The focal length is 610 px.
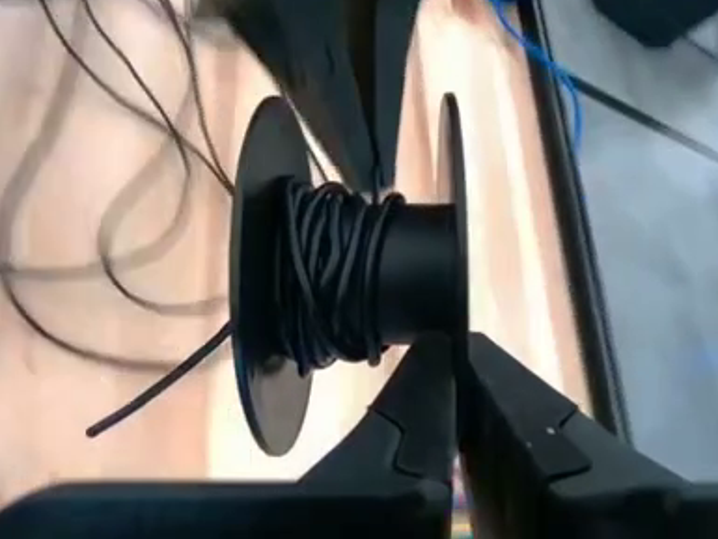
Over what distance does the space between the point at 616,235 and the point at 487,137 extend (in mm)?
1755

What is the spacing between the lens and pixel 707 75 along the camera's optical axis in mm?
3054

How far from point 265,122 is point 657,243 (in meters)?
2.403

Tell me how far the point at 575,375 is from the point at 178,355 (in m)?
0.317

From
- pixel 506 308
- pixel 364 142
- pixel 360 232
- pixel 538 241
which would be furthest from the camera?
pixel 538 241

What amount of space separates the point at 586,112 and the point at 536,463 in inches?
94.89

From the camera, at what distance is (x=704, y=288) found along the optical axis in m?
2.314

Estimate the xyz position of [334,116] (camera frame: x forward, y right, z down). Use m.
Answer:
(0.179, -0.007, -0.046)

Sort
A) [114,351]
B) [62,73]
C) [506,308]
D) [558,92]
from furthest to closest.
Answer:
1. [558,92]
2. [506,308]
3. [62,73]
4. [114,351]

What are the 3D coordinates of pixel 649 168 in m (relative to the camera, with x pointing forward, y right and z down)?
(2.370, 1.187, -0.412)

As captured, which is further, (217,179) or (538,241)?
(538,241)

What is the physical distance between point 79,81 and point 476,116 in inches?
12.46

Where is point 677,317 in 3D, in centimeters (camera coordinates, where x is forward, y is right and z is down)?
(213.5, 117.1, 17.7)

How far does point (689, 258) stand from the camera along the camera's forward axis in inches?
91.07

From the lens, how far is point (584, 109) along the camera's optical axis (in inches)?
87.83

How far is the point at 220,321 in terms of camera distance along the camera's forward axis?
335mm

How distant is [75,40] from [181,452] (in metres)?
0.232

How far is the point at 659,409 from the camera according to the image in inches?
75.44

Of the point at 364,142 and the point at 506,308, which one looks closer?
the point at 364,142

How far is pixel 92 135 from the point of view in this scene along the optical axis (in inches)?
12.97

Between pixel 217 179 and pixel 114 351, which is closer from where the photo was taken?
pixel 114 351

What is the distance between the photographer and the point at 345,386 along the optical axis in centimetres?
36.3

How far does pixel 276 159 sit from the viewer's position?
12.1 centimetres
